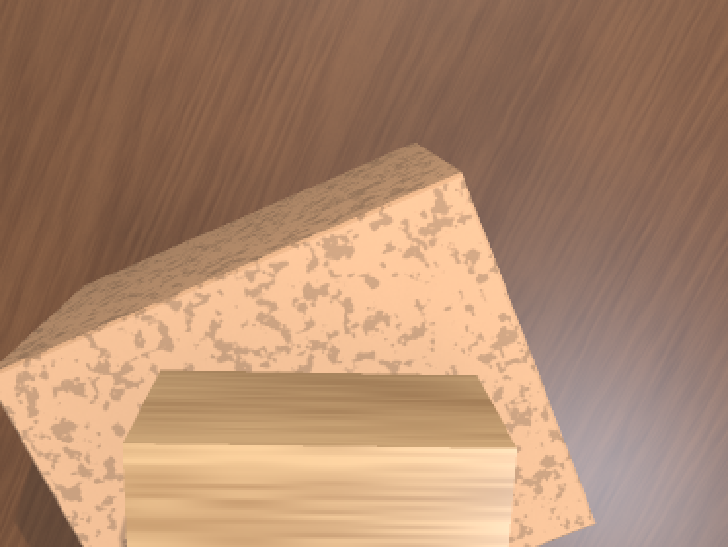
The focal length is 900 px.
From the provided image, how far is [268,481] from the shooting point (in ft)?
0.537

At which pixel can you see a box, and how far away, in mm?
(282, 307), 201 mm

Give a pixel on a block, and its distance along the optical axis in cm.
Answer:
(319, 481), 16.4 cm

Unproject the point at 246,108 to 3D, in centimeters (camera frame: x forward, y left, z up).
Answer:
(28.3, 3.6, 5.1)

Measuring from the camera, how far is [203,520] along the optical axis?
0.541 feet

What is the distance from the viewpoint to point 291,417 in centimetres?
17.7

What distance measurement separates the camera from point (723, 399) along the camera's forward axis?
0.312 metres

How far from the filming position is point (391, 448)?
0.164 m

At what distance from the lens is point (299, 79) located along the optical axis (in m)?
0.282

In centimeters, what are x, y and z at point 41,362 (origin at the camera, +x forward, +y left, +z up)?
(20.0, 7.3, -2.0)

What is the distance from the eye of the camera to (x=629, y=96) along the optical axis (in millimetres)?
288

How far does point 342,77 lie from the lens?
0.282m
